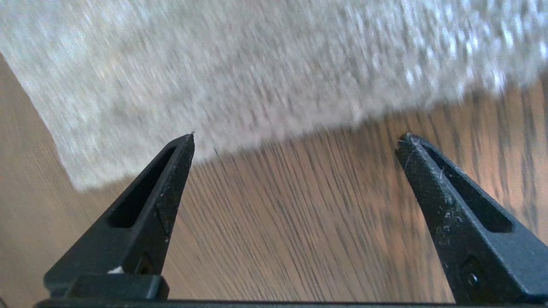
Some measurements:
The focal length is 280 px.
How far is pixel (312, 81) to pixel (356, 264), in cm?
9.9 centimeters

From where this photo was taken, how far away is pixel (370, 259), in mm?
143 millimeters

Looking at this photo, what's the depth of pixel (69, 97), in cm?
20.7 centimeters

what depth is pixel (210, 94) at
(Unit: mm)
150 millimeters

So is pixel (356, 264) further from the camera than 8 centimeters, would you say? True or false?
true

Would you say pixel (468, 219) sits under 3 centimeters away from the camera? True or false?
false

